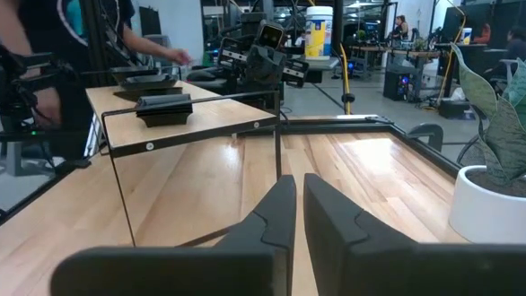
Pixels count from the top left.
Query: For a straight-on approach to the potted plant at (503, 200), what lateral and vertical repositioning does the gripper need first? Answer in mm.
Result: Right by 254 mm / down by 129 mm.
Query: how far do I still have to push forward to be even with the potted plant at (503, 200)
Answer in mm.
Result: 189 mm.
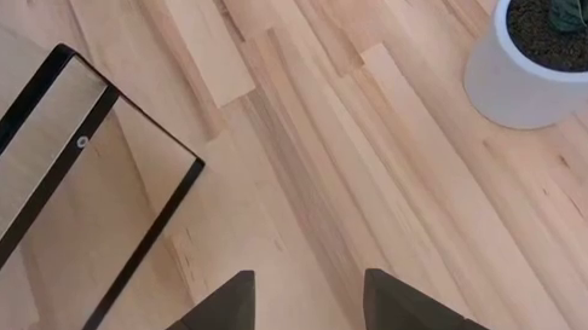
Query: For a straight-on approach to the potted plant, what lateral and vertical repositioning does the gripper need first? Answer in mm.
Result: Right by 181 mm / up by 74 mm.
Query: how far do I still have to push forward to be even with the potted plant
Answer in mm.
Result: 189 mm.
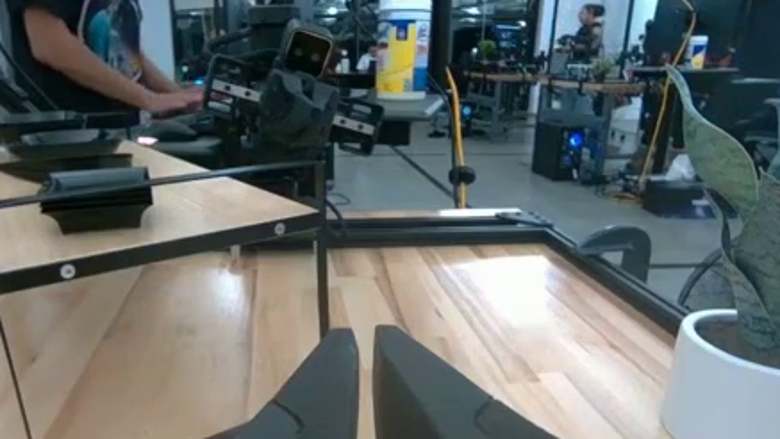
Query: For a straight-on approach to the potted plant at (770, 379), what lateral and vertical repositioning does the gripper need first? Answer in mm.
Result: Right by 254 mm / down by 129 mm.
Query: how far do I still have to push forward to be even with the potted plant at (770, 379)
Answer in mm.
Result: 189 mm.
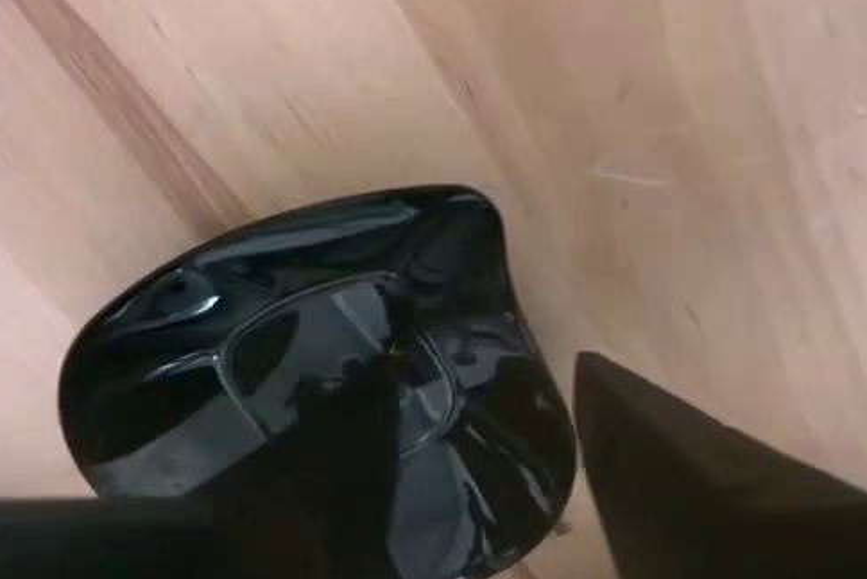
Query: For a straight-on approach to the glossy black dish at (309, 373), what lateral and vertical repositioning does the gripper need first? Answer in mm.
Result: Left by 29 mm / up by 12 mm.
